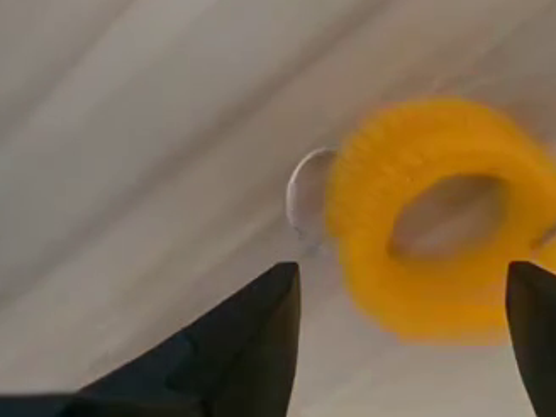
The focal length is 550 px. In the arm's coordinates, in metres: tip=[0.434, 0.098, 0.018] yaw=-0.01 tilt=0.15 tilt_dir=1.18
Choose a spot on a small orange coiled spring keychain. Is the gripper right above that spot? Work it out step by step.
Small orange coiled spring keychain: pixel (455, 216)
Going straight down, the gripper lands at: (398, 265)
Error right in the image ≈ 0.014 m
Error up in the image ≈ 0.010 m
Image right, in the arm's axes = (cos(yaw), sin(yaw)) = (cos(-0.01), sin(-0.01)) = (1.000, -0.010)
Image up, in the arm's axes = (-sin(yaw), cos(yaw)) = (0.010, 1.000)
Move = error right · image right + error up · image up = 0.014 · (1.000, -0.010) + 0.010 · (0.010, 1.000) = (0.014, 0.010) m
New position = tip + move = (0.434, 0.098) + (0.014, 0.010) = (0.448, 0.108) m
Length of the move = √(0.014² + 0.010²) = 0.017 m
Lined up (within 0.02 m)? 0.017 < 0.02, so yes
